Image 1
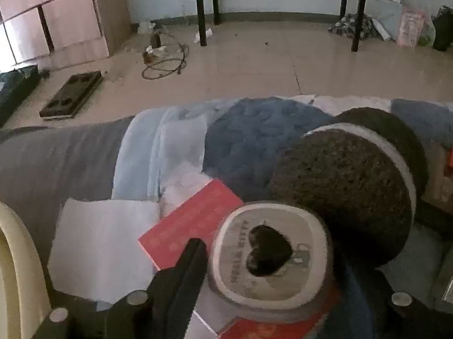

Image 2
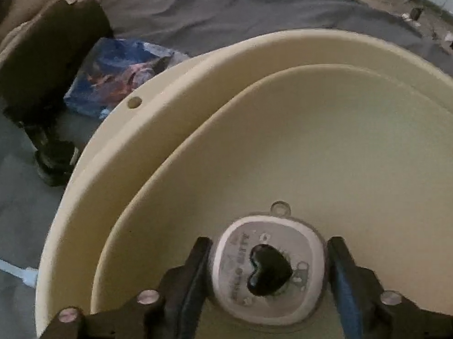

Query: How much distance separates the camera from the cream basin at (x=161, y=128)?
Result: Looks like 0.114 meters.
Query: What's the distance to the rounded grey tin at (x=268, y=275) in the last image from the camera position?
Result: Its depth is about 0.089 meters.
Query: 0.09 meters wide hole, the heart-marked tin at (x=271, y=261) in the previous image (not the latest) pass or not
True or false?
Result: True.
